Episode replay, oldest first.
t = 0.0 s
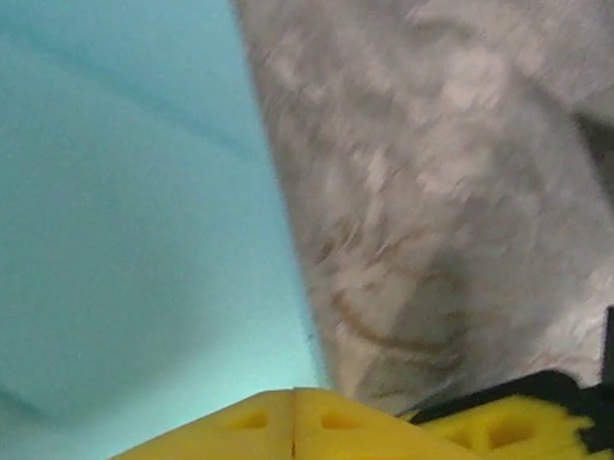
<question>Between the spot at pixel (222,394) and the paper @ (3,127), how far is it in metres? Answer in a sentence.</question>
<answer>It's about 0.062 m.</answer>
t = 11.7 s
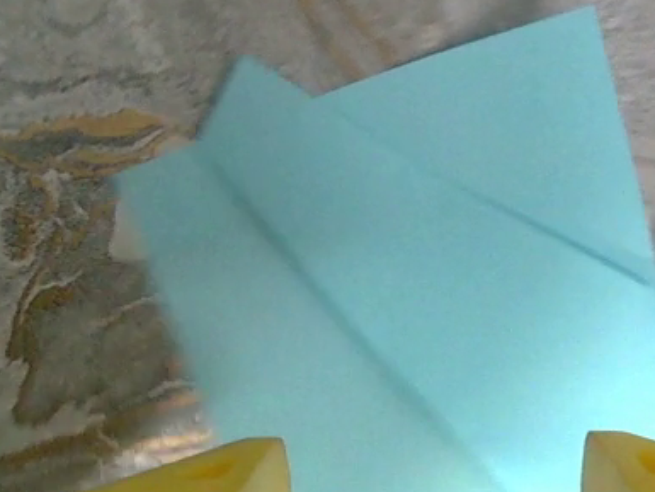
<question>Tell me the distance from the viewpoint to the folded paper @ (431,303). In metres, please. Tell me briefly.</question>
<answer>Somewhere near 0.133 m.</answer>
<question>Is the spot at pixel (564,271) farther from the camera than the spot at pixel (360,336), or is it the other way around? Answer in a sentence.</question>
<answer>That's the spot at pixel (564,271).</answer>
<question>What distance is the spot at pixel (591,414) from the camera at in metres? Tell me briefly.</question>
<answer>0.188 m.</answer>
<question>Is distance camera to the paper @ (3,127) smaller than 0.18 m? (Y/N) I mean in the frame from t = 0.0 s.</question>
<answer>Y</answer>
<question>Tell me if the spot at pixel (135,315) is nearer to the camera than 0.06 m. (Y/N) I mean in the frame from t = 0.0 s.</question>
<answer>N</answer>
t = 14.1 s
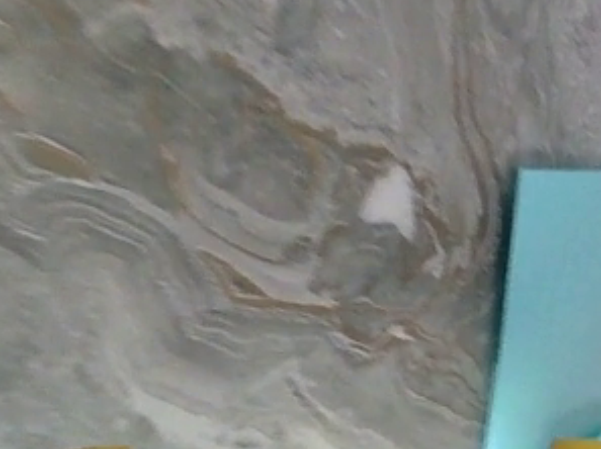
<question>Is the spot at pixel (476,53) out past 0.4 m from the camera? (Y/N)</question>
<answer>N</answer>
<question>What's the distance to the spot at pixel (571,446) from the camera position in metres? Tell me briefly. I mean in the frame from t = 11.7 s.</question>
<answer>0.184 m from the camera.</answer>
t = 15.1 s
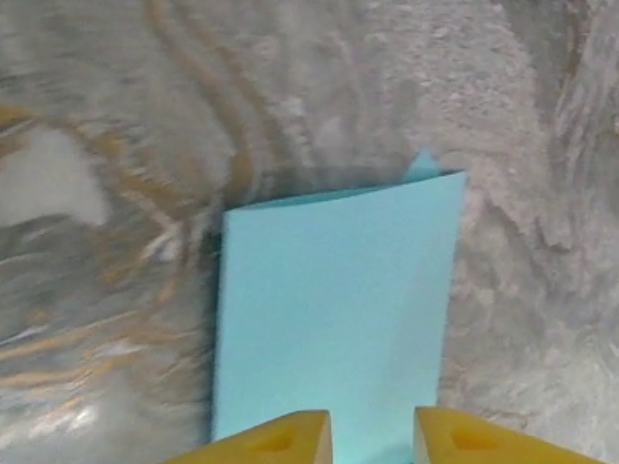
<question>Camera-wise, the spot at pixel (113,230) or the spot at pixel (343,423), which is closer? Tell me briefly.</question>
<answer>The spot at pixel (113,230), it seems.</answer>
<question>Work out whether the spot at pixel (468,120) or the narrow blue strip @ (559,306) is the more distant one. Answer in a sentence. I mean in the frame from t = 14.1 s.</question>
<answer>The more distant is the narrow blue strip @ (559,306).</answer>
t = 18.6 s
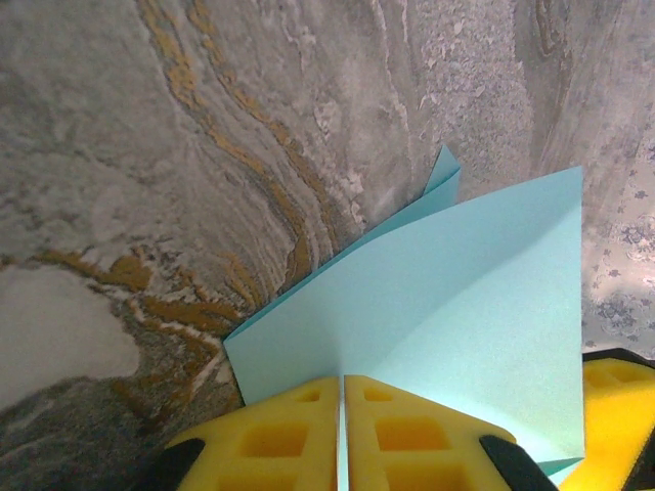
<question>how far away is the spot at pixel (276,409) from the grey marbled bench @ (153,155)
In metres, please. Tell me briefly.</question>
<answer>Approximately 0.049 m.</answer>
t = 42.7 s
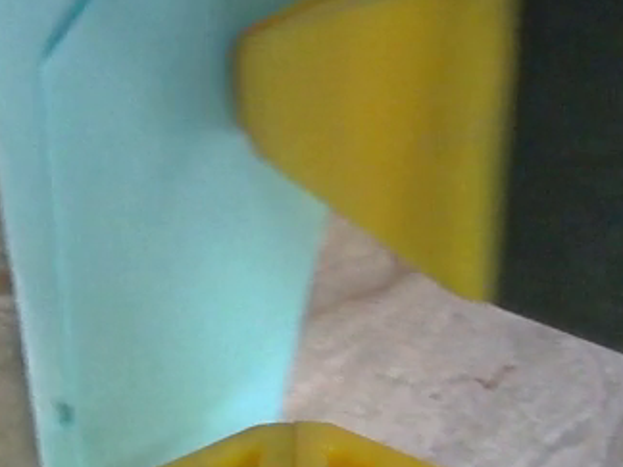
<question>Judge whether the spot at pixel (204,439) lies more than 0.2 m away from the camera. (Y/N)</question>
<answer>N</answer>
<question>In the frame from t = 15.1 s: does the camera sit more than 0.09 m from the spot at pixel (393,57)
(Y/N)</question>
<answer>Y</answer>
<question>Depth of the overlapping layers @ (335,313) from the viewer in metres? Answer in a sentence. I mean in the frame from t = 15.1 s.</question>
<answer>The camera is 0.176 m from the overlapping layers @ (335,313).</answer>
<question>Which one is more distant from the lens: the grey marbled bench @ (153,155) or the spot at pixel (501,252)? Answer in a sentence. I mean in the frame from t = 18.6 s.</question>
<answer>The spot at pixel (501,252) is further away.</answer>
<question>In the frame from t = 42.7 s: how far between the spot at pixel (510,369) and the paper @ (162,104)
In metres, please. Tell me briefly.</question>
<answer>Close to 0.112 m.</answer>
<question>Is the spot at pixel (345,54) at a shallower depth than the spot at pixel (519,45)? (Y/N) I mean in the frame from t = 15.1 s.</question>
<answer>Y</answer>
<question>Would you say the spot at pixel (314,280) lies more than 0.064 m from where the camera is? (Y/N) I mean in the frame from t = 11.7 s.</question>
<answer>Y</answer>
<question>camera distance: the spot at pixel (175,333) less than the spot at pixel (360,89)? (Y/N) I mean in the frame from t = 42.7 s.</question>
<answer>N</answer>
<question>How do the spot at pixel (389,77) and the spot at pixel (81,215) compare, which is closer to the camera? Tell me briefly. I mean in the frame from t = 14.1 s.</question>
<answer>The spot at pixel (81,215), it seems.</answer>
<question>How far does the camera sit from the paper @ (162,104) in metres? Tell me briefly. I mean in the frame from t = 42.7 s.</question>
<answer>Depth: 0.092 m.</answer>
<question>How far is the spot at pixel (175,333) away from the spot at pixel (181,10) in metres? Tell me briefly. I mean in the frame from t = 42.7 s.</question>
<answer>Looks like 0.042 m.</answer>
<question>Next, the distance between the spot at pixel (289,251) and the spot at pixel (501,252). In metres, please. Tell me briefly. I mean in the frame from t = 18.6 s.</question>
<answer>0.057 m or so.</answer>
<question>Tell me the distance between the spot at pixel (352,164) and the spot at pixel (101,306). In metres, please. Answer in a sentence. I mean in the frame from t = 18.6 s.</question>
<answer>That's roughly 0.050 m.</answer>
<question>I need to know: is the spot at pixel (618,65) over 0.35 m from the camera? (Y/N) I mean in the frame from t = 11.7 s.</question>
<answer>N</answer>
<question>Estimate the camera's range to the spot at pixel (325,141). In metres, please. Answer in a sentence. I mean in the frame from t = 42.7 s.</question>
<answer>It's 0.087 m away.</answer>
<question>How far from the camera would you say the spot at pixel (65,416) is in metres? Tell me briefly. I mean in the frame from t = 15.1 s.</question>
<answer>Depth: 0.131 m.</answer>
